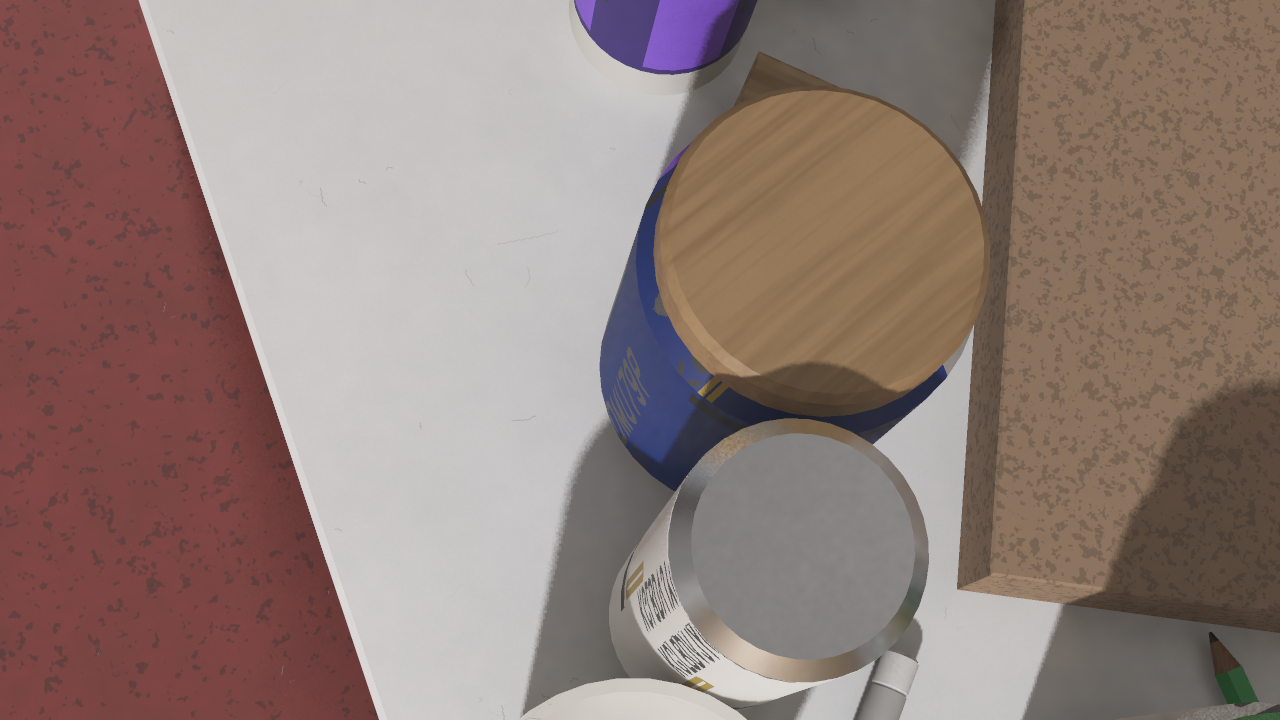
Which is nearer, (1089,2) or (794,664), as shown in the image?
(794,664)

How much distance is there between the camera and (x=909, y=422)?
48.1 centimetres

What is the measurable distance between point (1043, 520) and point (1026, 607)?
0.121 feet

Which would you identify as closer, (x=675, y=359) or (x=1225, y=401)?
(x=675, y=359)

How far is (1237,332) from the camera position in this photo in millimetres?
466

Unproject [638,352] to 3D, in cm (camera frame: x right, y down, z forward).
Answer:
(0.0, -0.2, 39.7)

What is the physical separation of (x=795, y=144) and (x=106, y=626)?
785 millimetres

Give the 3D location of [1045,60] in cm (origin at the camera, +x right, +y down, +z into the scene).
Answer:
(11.6, -8.6, 48.1)

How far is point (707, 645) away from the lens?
0.331m

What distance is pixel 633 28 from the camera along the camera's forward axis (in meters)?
0.461

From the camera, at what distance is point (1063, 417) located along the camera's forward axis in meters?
0.454

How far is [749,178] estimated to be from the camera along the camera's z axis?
1.200ft

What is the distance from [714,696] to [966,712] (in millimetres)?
106

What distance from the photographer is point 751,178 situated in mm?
366

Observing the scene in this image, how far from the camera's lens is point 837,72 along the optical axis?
19.96 inches

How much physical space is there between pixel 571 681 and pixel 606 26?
0.181 metres

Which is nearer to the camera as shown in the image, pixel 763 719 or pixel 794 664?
pixel 794 664

